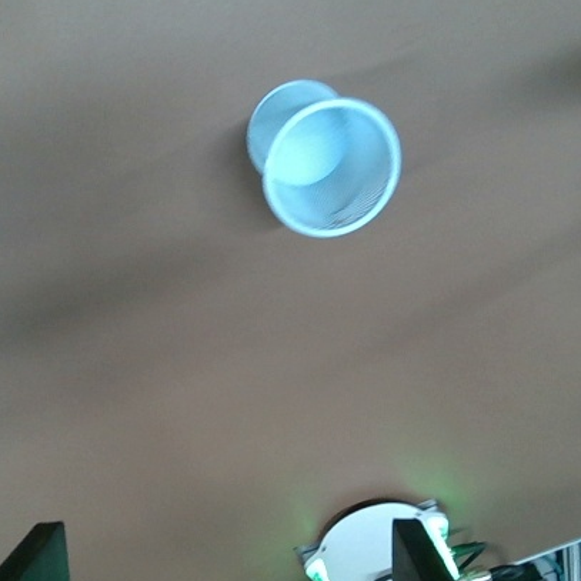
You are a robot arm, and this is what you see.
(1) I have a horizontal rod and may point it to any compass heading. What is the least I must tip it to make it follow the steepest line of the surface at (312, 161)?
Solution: 4 degrees
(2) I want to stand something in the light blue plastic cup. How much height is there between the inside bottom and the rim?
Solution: 90 millimeters
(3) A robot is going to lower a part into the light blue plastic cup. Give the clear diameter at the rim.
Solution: 81 millimeters
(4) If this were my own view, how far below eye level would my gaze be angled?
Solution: 60 degrees
